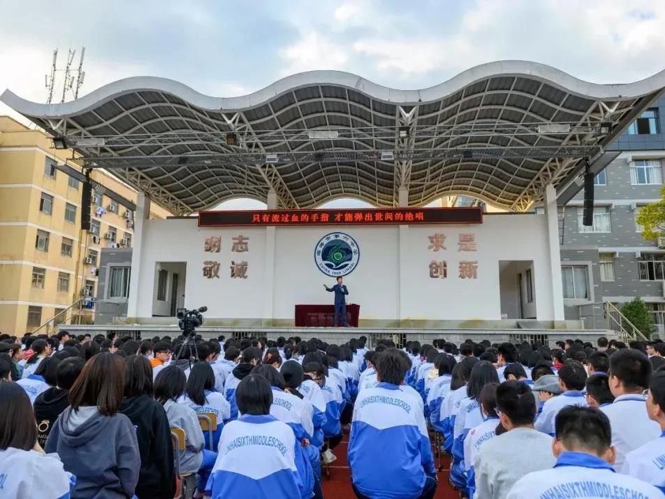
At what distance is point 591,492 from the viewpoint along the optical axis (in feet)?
4.37

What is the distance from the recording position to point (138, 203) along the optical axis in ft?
52.1

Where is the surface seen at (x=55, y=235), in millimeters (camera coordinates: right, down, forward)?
(-13226, -647, 24214)

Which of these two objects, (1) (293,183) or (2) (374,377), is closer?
(2) (374,377)

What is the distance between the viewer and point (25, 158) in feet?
74.6

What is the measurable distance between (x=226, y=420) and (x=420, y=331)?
956cm

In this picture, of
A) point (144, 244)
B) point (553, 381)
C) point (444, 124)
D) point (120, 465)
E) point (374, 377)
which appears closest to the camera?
point (120, 465)

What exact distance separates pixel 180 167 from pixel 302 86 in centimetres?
579

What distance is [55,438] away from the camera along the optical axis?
6.99ft

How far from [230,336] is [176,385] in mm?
11094

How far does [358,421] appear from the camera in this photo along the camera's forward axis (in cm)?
287

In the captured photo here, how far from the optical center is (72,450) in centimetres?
202

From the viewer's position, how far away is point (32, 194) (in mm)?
22433

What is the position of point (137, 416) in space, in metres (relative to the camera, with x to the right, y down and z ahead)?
(-0.89, 0.76, 2.32)

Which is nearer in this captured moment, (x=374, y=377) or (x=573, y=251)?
(x=374, y=377)

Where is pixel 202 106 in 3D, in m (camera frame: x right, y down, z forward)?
(-2.90, -3.19, 11.30)

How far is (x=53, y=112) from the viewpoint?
11723mm

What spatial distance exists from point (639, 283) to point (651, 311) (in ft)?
3.87

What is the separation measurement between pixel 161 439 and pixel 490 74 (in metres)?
10.2

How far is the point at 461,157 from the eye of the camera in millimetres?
12324

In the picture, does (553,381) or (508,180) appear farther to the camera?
(508,180)

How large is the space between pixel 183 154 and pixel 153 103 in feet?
4.97

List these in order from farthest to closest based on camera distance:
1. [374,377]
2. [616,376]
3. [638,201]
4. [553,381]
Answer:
[638,201] → [374,377] → [553,381] → [616,376]
